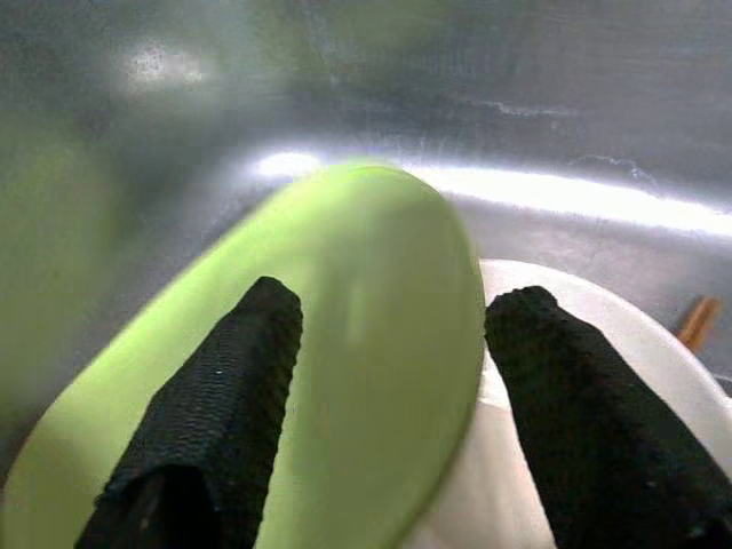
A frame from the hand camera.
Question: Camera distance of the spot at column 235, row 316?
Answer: 8.4 cm

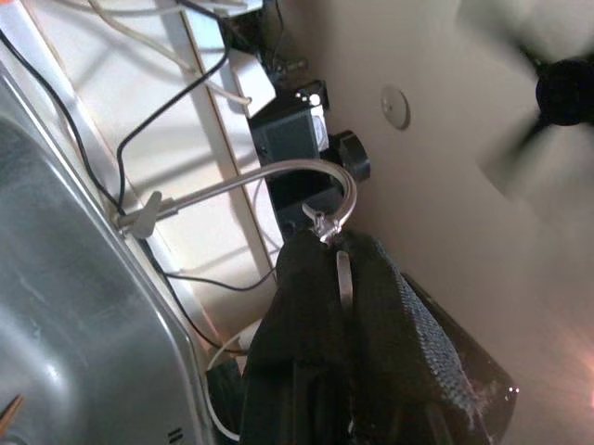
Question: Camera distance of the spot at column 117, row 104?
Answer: 50.9 cm

